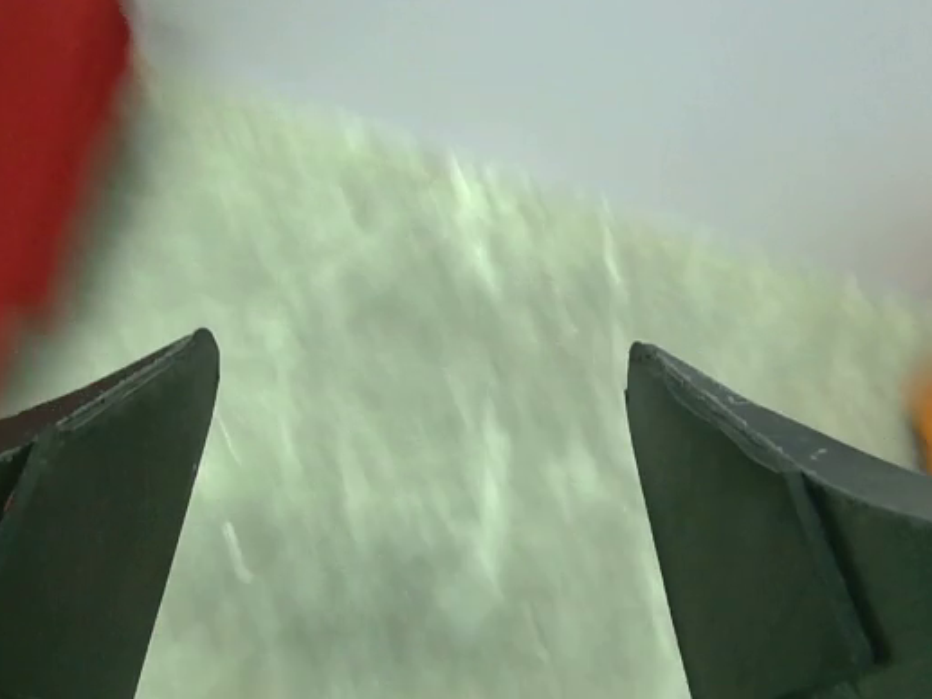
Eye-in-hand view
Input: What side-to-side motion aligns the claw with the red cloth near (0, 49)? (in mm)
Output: Roughly 214 mm left.
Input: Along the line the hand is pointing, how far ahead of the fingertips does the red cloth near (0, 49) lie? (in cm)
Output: The red cloth near (0, 49) is 21.5 cm ahead.
